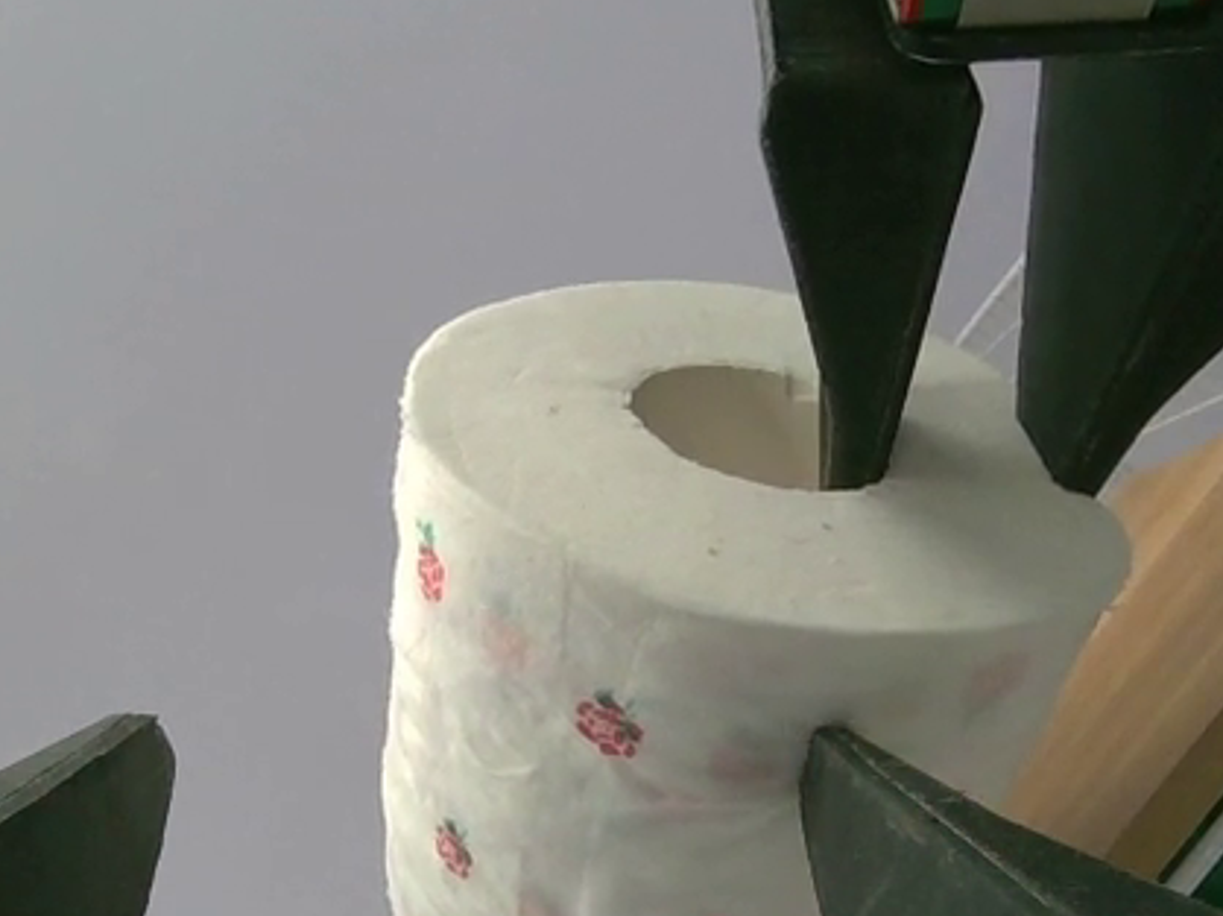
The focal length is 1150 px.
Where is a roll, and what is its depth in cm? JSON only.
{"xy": [636, 604], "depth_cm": 13.9}
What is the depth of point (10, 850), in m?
0.109
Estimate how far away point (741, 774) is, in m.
0.148
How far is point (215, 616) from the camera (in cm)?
65.5
